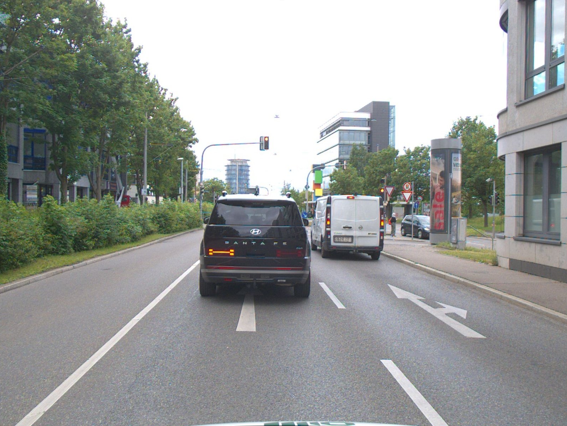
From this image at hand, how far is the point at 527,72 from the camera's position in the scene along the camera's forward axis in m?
14.0

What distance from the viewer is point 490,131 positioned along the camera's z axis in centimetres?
6024

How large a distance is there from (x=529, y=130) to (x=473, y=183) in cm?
4812

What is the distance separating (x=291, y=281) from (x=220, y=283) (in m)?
1.08

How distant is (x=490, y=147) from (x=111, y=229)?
46.9 m

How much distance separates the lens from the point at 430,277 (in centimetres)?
1334

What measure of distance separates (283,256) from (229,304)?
1.13 meters

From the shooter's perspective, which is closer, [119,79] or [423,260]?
[423,260]

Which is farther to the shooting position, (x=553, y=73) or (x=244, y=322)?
(x=553, y=73)

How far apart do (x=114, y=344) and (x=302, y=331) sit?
2.25m

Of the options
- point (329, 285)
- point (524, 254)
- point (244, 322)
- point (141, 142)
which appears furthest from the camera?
point (141, 142)

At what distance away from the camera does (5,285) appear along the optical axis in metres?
10.9

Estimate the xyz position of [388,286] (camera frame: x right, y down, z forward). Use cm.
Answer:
(207, 138, 1133)

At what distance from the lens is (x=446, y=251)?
19705 millimetres

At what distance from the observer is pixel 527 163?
13990 millimetres

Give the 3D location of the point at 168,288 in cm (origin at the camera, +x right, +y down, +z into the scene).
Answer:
(-214, 135, 1070)

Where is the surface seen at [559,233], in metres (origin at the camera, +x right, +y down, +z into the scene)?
(5.99, 0.43, 12.46)

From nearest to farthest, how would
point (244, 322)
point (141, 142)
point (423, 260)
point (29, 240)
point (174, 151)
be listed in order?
1. point (244, 322)
2. point (29, 240)
3. point (423, 260)
4. point (141, 142)
5. point (174, 151)

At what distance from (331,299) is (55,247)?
9.03 m

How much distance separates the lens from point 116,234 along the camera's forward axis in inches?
815

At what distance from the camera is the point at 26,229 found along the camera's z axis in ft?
43.9

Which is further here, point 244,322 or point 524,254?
point 524,254

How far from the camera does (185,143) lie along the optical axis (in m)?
61.9
